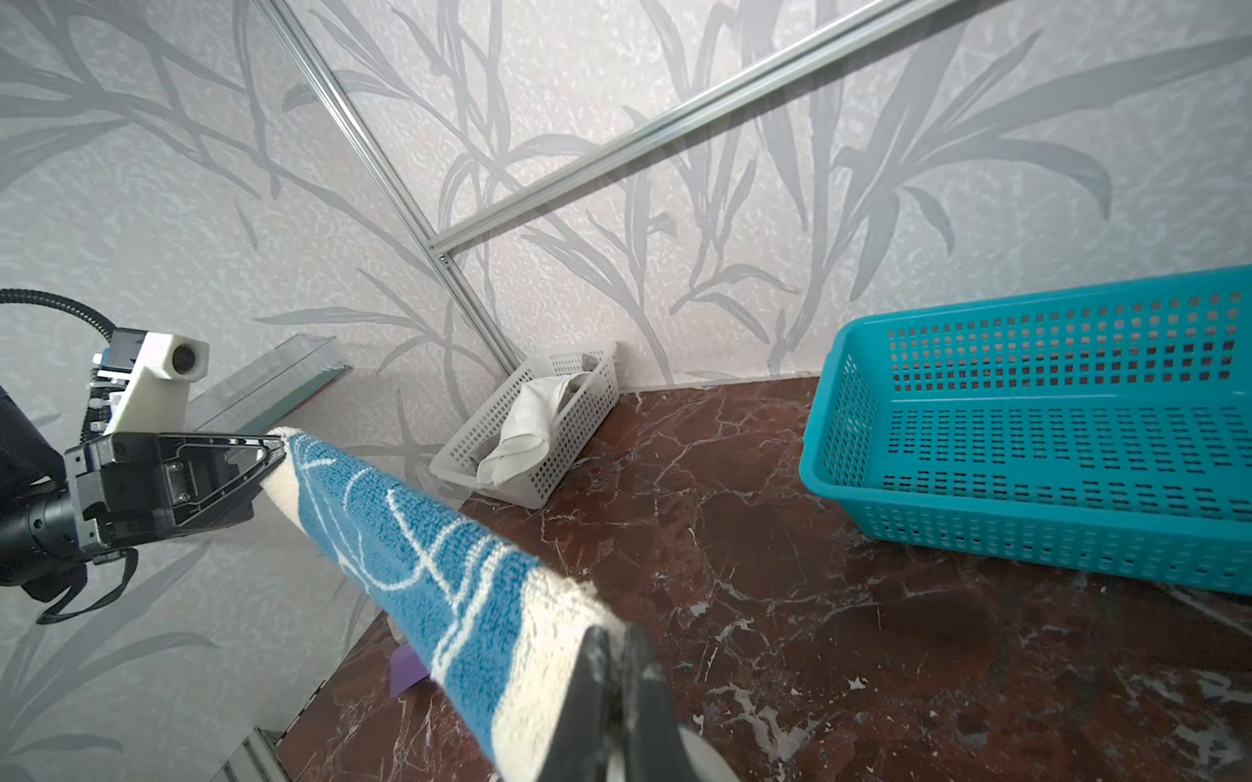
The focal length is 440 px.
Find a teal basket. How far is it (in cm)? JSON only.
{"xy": [1032, 427], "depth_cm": 44.6}
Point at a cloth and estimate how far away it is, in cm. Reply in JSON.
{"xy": [523, 446], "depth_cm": 65.8}
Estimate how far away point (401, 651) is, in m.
0.61
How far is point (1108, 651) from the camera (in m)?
0.31
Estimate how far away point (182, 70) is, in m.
0.66
